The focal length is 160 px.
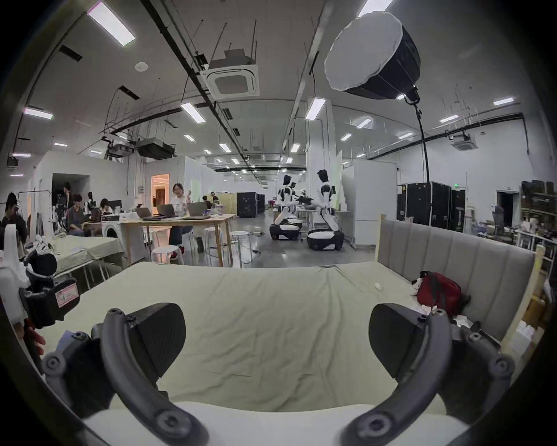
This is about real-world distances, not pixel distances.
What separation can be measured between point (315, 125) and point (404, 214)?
175.44 inches

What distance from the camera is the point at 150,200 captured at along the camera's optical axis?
619.7cm

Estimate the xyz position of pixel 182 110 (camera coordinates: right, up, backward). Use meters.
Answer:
(-2.734, 3.223, -3.472)

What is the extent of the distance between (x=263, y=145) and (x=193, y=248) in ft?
23.524

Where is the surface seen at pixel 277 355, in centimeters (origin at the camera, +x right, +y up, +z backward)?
(-0.2, -41.7, -41.2)

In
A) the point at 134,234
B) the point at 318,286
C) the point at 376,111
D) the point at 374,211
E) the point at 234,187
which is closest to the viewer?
the point at 318,286

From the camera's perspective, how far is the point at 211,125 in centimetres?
644.8

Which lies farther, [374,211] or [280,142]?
[280,142]

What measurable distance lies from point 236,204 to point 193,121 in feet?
15.258

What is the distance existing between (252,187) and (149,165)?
5441 millimetres

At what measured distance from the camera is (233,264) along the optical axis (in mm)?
2480

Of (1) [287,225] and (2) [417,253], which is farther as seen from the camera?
(1) [287,225]

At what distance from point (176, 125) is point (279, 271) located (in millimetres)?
8885

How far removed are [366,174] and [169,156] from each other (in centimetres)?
764.7

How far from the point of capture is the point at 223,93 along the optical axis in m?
2.646

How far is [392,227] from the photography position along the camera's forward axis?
983mm

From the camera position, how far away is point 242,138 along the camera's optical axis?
318.72 inches

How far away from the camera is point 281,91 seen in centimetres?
483.1

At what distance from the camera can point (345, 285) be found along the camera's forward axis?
84.4 centimetres

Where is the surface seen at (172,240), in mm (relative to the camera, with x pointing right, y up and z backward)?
(-1761, -284, -2387)

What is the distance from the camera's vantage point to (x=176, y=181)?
619.7cm

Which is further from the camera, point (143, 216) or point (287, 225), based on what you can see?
point (287, 225)

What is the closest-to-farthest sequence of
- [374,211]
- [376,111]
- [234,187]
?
[374,211] → [376,111] → [234,187]
